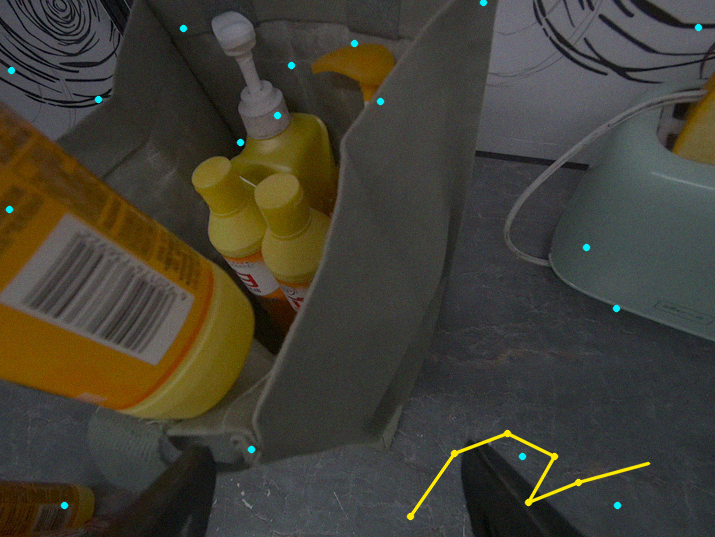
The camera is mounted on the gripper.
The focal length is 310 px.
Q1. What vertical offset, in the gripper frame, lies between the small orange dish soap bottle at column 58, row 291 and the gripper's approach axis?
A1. I'd say 0.050 meters up.

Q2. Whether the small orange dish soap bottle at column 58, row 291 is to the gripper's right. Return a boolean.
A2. false

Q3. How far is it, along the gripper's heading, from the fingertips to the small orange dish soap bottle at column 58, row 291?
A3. About 0.005 meters.

